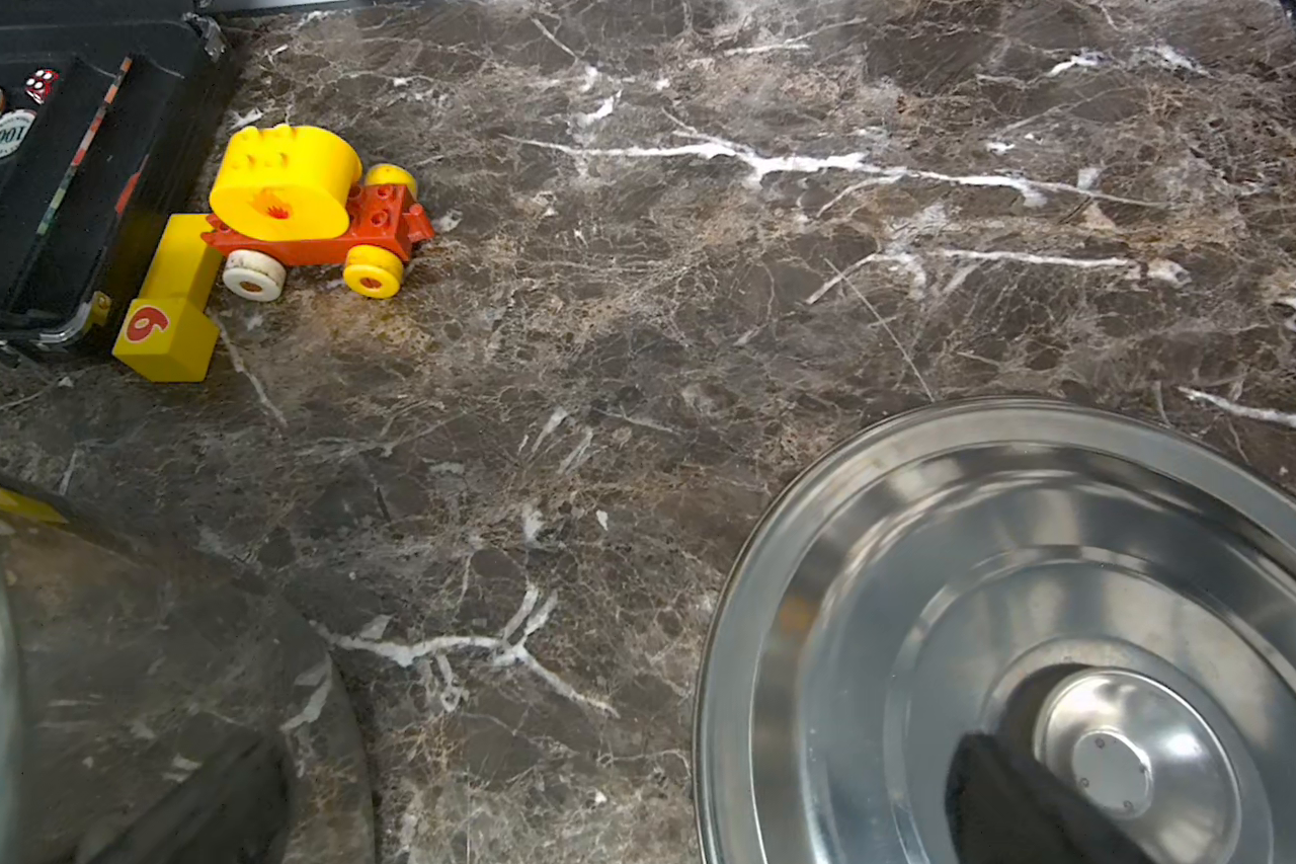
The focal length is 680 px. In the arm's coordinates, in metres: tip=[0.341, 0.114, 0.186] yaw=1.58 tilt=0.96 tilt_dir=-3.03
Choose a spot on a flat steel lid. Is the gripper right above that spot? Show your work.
Flat steel lid: at (857, 641)
Where the gripper would land: (682, 762)
Gap right in the image ≈ 0.066 m
Gap up in the image ≈ 0.037 m
Image right, in the arm's axes = (cos(yaw), sin(yaw)) = (cos(1.58), sin(1.58)) = (-0.009, 1.000)
Image up, in the arm's axes = (-sin(yaw), cos(yaw)) = (-1.000, -0.009)
Move = gap right × image right + gap up × image up = 0.066 × (-0.009, 1.000) + 0.037 × (-1.000, -0.009) = (-0.038, 0.066) m
New position = tip + move = (0.341, 0.114) + (-0.038, 0.066) = (0.303, 0.180) m
Length of the move = √((-0.038)² + 0.066²) = 0.076 m
Lined up (within 0.02 m)? 0.076 ≥ 0.02, so no
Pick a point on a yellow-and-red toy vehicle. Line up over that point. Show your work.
Yellow-and-red toy vehicle: at (292, 213)
Where the gripper would land: (682, 762)
Gap right in the image ≈ -0.169 m
Gap up in the image ≈ 0.209 m
Image right, in the arm's axes = (cos(yaw), sin(yaw)) = (cos(1.58), sin(1.58)) = (-0.009, 1.000)
Image up, in the arm's axes = (-sin(yaw), cos(yaw)) = (-1.000, -0.009)
Move = gap right × image right + gap up × image up = -0.169 × (-0.009, 1.000) + 0.209 × (-1.000, -0.009) = (-0.207, -0.171) m
New position = tip + move = (0.341, 0.114) + (-0.207, -0.171) = (0.134, -0.057) m
Length of the move = √((-0.207)² + (-0.171)²) = 0.268 m
Lined up already (within 0.02 m)? 0.268 ≥ 0.02, so no
